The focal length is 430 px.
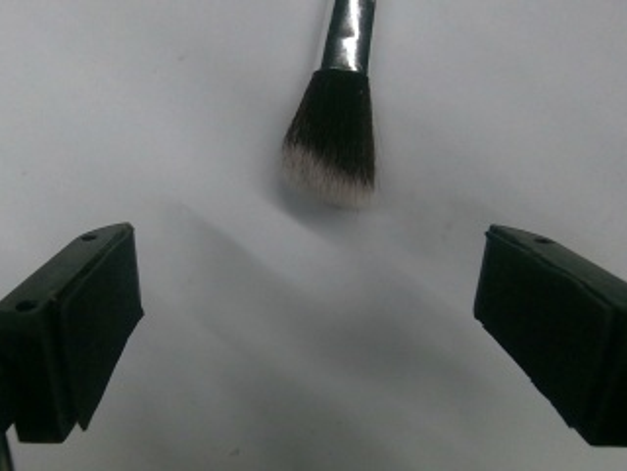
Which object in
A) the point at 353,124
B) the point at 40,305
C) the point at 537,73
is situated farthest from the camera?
the point at 537,73

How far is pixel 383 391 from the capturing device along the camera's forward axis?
12.5cm

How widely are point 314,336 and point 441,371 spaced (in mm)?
39

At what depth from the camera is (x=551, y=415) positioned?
0.131m

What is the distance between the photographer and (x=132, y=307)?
0.090 m

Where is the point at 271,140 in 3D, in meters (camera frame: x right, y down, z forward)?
(-0.012, -0.028, 0.123)

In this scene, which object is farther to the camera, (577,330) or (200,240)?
(200,240)

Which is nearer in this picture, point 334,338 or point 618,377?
point 618,377

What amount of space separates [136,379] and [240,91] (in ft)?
0.288

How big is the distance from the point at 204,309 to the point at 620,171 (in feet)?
0.427

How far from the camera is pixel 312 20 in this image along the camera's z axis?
12.6 centimetres

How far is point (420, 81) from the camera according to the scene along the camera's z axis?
0.129m

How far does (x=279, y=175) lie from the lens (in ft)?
0.404

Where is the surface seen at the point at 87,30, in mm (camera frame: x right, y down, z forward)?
(-66, -60, 117)

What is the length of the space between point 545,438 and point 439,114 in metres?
0.100

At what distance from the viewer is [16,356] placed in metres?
0.058

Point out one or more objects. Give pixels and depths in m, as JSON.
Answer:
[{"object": "black makeup brush", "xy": [334, 128], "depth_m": 0.110}]

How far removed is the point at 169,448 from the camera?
0.117 m
